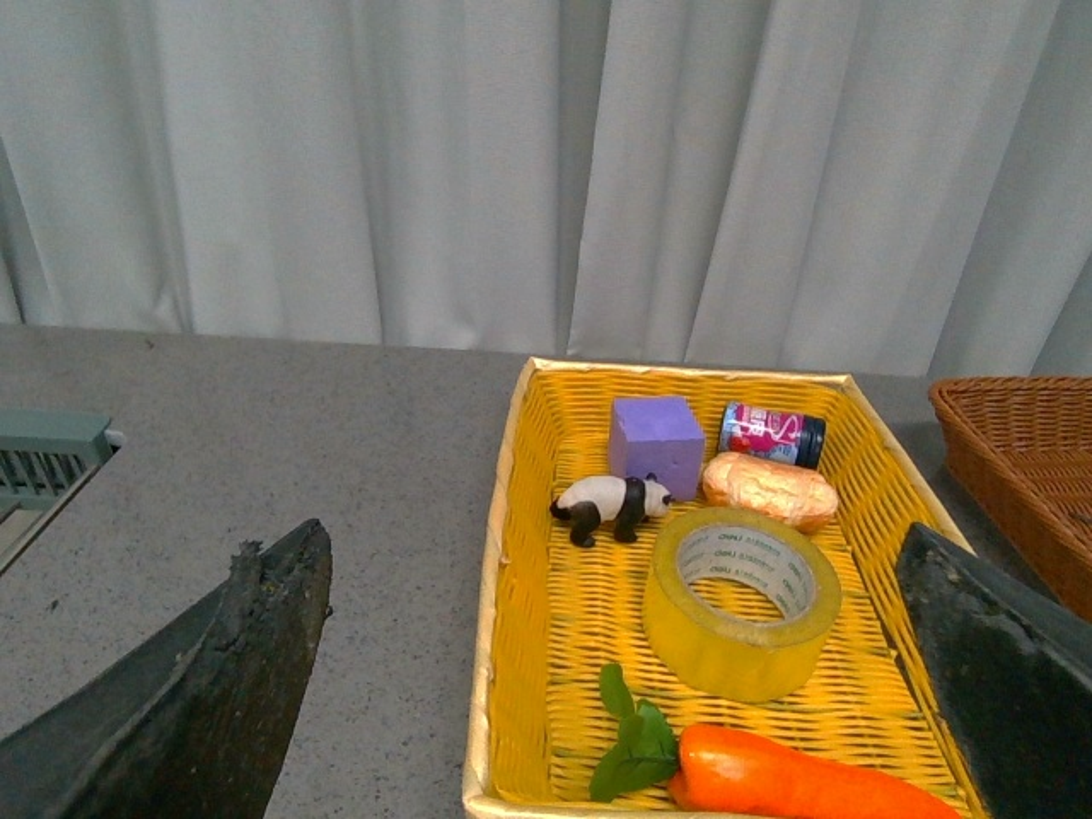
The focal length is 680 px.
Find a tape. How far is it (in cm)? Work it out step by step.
Pixel: (734, 642)
Edges: (646, 582), (831, 628)
Span in pixels = sqrt((831 - 646)**2 + (628 - 582)**2) = 191 px
Physical span ~ 10.4 cm
Distance = focal length * physical span / span in pixels = 680 * 10.4 / 191 = 37.0 cm
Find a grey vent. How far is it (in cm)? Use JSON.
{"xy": [43, 463], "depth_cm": 57.9}
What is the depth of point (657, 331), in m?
0.721
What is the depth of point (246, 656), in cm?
7.5
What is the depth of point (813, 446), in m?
0.528
